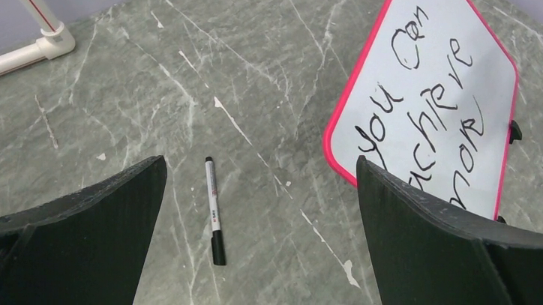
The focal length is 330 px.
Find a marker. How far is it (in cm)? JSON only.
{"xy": [215, 225], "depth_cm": 40.3}
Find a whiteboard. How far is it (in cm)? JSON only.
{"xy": [423, 114], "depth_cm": 35.7}
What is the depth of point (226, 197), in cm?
42.6
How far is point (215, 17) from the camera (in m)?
0.58
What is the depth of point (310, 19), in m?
0.59
